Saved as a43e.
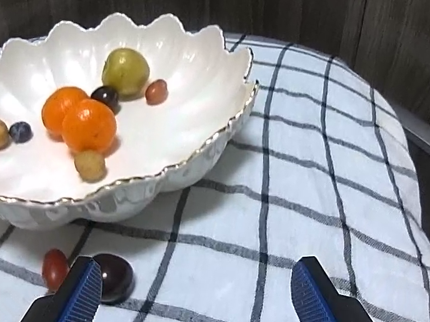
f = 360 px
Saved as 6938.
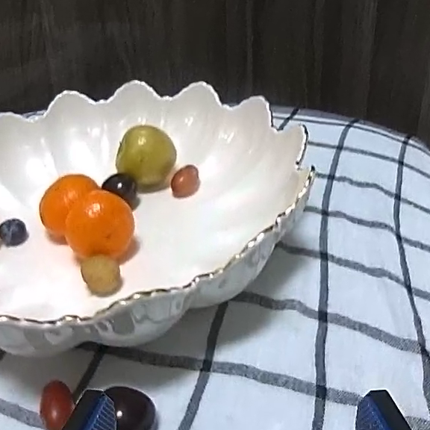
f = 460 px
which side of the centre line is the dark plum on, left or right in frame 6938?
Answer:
left
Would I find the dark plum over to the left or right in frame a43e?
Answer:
left
